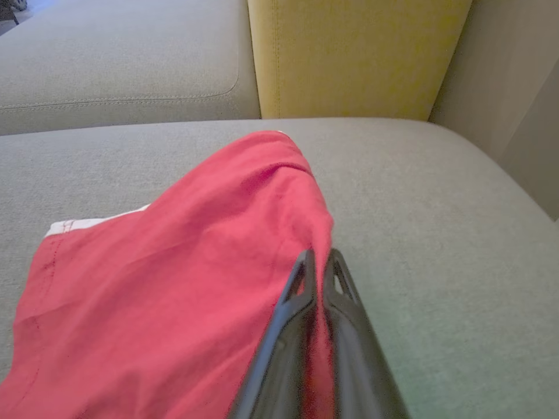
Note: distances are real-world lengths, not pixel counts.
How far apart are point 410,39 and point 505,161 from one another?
0.725 feet

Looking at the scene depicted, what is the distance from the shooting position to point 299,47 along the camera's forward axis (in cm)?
41.9

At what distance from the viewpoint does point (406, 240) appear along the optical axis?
0.236 m

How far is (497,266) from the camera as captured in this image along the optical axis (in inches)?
8.42

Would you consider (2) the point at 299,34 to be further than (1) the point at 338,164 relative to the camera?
Yes

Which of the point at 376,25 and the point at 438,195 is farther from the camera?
the point at 376,25

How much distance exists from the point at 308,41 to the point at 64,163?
1.091ft

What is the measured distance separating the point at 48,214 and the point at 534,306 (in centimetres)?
39.7

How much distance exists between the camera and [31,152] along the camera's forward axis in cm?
35.2

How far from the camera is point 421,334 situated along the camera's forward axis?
17.5 centimetres

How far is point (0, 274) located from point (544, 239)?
444 mm

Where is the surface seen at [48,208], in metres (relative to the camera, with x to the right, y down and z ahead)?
(-0.197, -0.001, 0.266)

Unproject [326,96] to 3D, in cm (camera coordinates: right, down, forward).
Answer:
(7.4, -17.6, 45.7)

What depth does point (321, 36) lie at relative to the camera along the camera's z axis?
1.325 ft

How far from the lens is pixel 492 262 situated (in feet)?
0.714

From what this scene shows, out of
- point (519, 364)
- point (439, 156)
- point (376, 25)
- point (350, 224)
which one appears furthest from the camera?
point (376, 25)

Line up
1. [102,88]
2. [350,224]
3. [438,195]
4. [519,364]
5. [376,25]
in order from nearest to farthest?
[519,364] → [350,224] → [438,195] → [376,25] → [102,88]

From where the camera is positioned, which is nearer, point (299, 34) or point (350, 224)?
point (350, 224)

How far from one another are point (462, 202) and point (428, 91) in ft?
0.835

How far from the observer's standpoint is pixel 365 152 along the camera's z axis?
344mm

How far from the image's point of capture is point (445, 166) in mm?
329

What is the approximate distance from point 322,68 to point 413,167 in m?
0.212

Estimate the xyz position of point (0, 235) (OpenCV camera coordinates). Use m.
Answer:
(-0.219, 0.021, 0.243)
